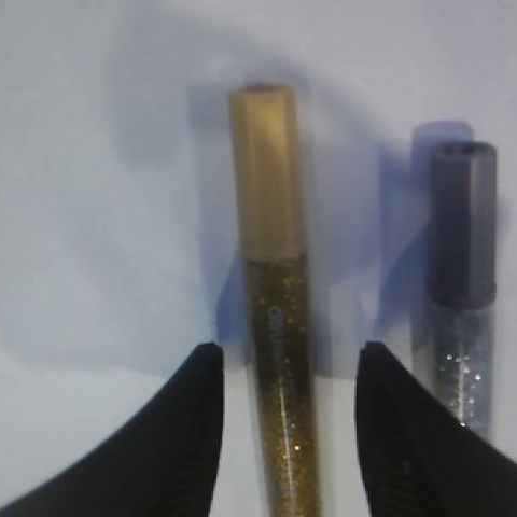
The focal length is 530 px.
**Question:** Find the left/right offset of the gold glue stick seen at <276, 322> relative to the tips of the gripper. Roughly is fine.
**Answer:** left 3 millimeters

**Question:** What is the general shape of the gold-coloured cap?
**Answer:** The cap is long and narrow, with flat-faceted sides.

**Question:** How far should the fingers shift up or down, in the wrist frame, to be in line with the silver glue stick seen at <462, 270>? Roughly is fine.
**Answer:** up 29 millimeters

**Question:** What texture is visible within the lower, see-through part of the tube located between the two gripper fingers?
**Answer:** It contains shiny specks of glitter.

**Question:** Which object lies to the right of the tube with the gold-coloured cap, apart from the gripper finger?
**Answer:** A similar tube with a dark grey cap lies to its right.

